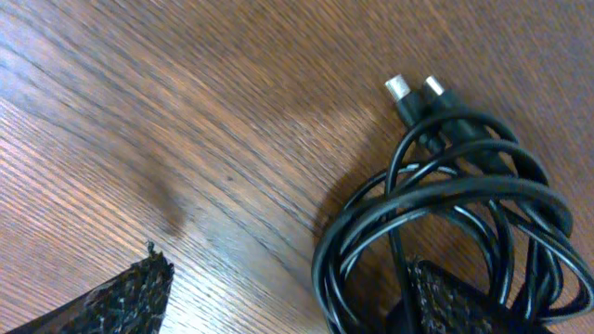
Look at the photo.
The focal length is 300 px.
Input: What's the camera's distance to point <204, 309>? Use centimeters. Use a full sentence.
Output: Point <204, 309> is at a depth of 11.8 cm.
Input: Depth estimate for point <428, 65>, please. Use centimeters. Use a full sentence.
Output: Looking through the camera, point <428, 65> is about 10.0 cm away.
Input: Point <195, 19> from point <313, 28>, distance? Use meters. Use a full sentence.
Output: The Euclidean distance from point <195, 19> to point <313, 28> measures 0.035 m.
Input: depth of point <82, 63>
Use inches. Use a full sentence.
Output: The range from the camera to point <82, 63> is 3.4 in.
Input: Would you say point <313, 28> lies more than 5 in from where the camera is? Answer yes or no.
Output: no
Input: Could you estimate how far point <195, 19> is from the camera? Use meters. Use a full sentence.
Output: Point <195, 19> sits 0.087 m from the camera.
